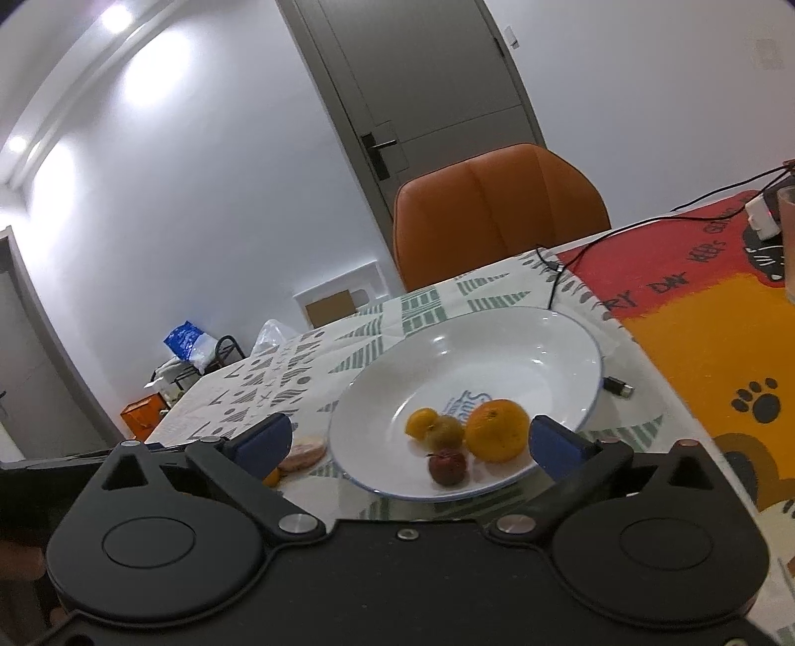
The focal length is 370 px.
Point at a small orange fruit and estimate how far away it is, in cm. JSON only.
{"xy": [421, 420], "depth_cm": 26.0}
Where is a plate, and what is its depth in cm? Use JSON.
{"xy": [534, 357], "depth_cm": 29.2}
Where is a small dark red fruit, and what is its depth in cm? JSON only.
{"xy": [445, 465], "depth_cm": 22.1}
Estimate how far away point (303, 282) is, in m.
1.841
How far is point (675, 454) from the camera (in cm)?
7.0
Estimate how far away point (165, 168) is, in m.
1.555
